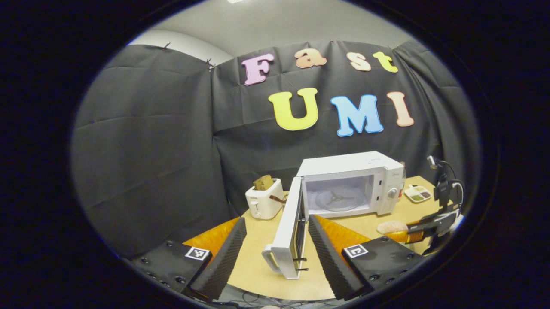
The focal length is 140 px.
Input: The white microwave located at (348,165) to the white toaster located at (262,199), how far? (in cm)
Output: Close to 41.8 centimetres.
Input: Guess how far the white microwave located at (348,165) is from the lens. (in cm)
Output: Looks like 51.0 centimetres.
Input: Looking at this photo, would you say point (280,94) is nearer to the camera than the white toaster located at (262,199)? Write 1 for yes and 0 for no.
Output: 0
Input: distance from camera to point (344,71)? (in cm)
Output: 76.7 centimetres.
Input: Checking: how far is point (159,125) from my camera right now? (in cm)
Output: Its depth is about 59.0 centimetres.
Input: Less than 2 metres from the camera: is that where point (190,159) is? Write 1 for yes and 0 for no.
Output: 1
